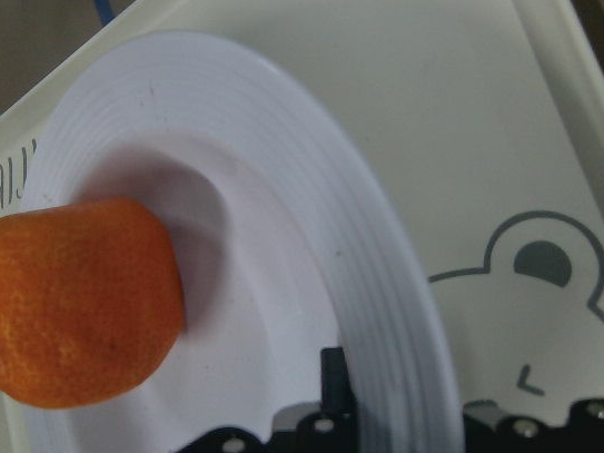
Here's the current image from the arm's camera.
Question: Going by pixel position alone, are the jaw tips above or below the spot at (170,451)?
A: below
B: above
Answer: B

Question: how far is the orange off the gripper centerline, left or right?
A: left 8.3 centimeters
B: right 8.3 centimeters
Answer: A

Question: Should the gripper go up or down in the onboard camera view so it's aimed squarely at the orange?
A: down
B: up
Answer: B

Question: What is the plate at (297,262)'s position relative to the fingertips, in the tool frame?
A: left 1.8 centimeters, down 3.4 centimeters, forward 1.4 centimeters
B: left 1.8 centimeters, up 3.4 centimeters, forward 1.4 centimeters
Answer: B

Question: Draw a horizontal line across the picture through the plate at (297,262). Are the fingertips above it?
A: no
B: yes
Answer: A

